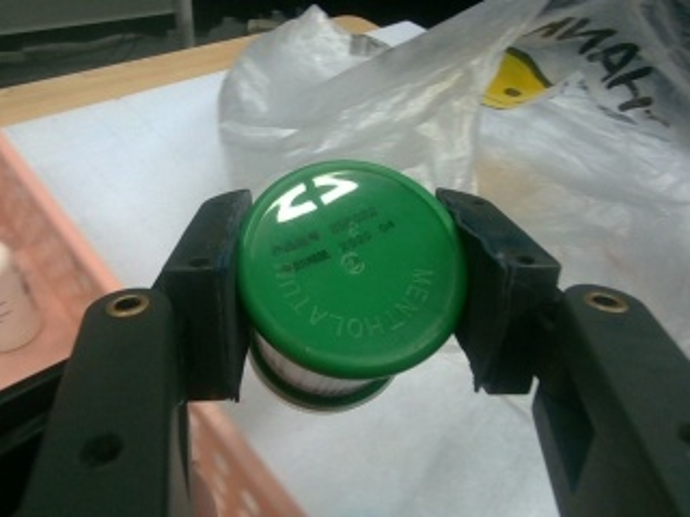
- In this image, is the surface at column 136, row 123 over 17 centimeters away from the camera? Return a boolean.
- True
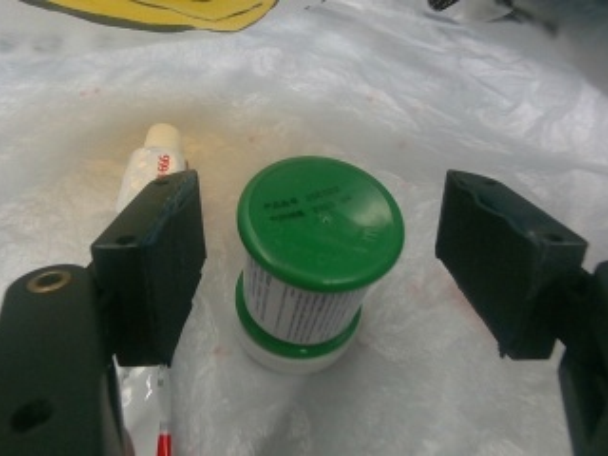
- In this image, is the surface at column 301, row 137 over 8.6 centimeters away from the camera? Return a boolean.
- True
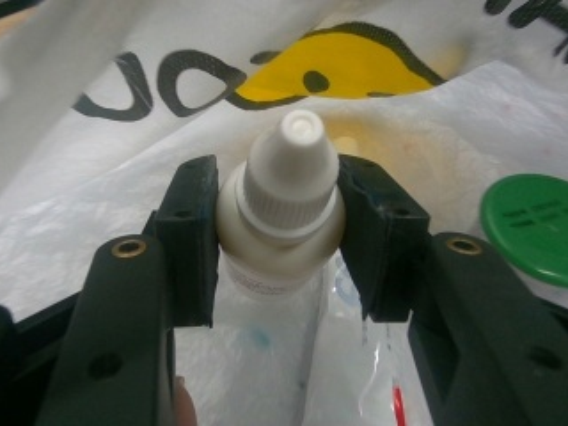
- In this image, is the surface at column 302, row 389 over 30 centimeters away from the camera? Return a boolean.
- False
